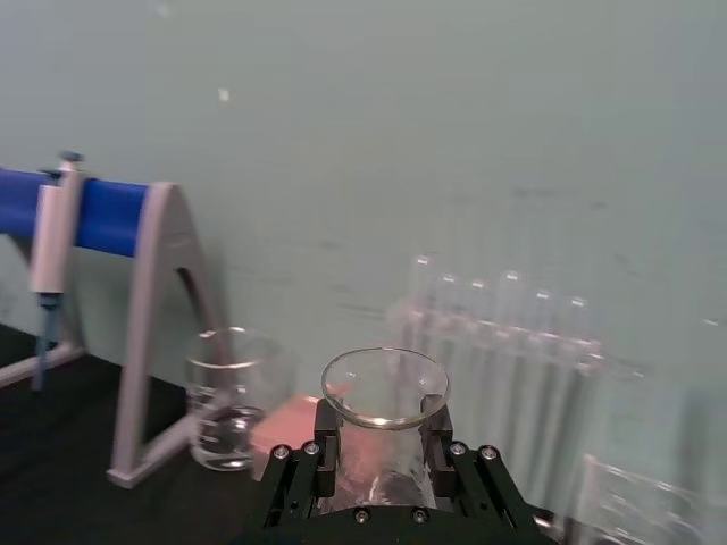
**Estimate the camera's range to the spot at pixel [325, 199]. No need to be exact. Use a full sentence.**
The spot at pixel [325, 199] appears at a camera distance of 43 centimetres.

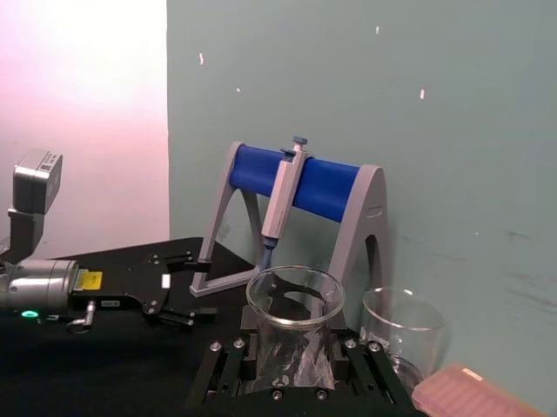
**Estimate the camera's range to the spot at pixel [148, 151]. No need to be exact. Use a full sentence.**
The spot at pixel [148, 151] appears at a camera distance of 102 centimetres.

